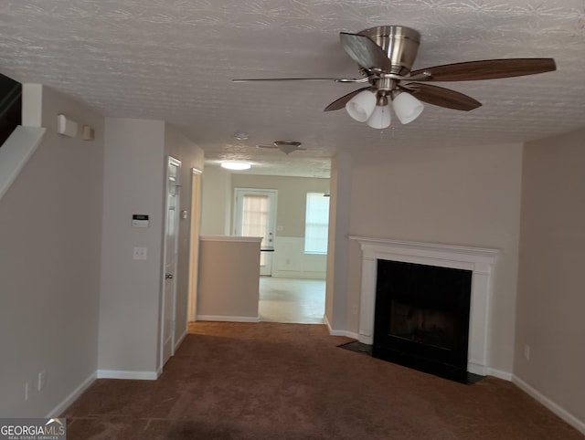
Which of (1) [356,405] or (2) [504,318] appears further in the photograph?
(2) [504,318]

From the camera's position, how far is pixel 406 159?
16.2 feet

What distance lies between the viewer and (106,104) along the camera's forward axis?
3.17 meters

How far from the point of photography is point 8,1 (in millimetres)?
1559

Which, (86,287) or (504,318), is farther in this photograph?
(504,318)

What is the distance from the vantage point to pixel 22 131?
8.68ft

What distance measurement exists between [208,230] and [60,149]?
19.2 ft

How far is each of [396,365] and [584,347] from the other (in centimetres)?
174

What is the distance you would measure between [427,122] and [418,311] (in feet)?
7.78

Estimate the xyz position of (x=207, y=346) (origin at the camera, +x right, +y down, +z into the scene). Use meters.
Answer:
(-0.97, 1.45, 4.76)

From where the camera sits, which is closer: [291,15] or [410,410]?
[291,15]

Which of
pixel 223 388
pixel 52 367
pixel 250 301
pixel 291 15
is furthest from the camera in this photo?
pixel 250 301

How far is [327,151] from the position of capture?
528cm

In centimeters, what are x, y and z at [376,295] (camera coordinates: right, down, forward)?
(101, 91, 503)

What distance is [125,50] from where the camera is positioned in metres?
2.03

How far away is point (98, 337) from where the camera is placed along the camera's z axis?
3.76 meters

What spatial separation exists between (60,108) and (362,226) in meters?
3.56

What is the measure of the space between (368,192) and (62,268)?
3507mm

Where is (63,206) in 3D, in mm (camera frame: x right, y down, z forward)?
(-1675, -97, 3037)

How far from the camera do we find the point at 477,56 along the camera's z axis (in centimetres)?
193

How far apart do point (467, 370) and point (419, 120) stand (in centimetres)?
270

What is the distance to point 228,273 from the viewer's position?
5.82m

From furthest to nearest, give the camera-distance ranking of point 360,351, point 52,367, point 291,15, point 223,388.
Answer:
point 360,351, point 223,388, point 52,367, point 291,15
